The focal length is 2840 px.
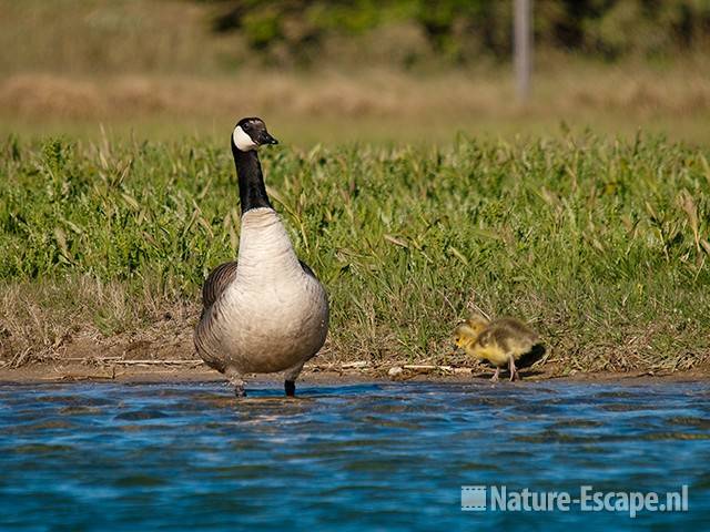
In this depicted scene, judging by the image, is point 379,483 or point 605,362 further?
point 605,362

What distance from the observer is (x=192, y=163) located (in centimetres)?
2725

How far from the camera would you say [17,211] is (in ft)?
76.2

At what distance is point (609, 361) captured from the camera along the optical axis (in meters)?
18.0

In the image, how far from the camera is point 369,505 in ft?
40.6

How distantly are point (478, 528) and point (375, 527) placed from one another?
43 centimetres

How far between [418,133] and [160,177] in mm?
20690

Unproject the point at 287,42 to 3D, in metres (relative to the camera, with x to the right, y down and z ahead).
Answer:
(-1.79, -5.95, 75.75)

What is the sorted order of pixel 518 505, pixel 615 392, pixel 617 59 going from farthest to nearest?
pixel 617 59
pixel 615 392
pixel 518 505

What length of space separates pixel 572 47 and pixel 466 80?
11294 mm

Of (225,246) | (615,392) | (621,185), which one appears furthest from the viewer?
(621,185)

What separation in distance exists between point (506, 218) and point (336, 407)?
6432mm

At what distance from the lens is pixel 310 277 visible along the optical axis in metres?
15.8

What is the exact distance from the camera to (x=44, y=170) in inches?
982

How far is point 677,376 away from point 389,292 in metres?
2.33

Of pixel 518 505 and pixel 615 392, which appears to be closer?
pixel 518 505

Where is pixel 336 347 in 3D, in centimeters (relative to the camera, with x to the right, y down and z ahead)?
(-12, 54, 1880)

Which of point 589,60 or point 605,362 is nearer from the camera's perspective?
point 605,362

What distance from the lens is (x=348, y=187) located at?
25531mm

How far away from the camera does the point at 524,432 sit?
14.9 m

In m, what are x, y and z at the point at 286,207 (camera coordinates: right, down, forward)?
(-0.54, -0.46, 22.39)

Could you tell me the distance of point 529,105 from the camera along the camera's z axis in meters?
55.2

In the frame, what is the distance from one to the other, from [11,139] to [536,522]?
1849cm
